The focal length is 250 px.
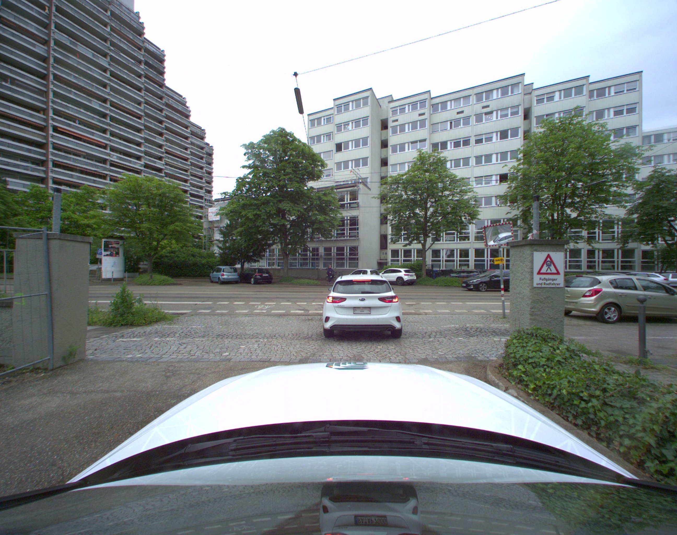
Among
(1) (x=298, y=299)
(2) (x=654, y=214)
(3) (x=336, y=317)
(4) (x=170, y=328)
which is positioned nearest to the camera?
(3) (x=336, y=317)

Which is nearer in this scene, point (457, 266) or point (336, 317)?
point (336, 317)

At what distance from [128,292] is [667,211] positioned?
132ft

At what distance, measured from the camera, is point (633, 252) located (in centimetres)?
3187

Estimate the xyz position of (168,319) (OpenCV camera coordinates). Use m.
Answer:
(-5.40, 1.64, 7.84)

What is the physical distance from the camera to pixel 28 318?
3.63 m

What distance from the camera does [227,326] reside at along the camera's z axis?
693 centimetres

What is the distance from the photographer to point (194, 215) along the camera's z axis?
26410mm

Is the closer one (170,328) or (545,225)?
(170,328)

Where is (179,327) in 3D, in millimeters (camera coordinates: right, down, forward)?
(-4317, 1599, 6683)

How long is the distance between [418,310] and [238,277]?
58.0 feet

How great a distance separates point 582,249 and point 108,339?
44.9m

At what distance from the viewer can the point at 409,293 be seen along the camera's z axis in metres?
15.2

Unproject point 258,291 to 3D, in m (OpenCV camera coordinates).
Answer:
(-5.33, 1.59, 16.00)

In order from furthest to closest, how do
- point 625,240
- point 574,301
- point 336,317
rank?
point 625,240
point 574,301
point 336,317

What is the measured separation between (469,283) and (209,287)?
19107mm

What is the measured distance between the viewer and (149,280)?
2157 centimetres

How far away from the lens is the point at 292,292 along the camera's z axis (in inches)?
605

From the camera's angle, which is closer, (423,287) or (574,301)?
(574,301)

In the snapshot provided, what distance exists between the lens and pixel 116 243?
77.5 ft

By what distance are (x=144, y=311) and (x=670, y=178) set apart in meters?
40.9

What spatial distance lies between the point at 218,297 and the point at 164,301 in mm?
2268

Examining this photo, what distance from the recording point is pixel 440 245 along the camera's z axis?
3544 cm
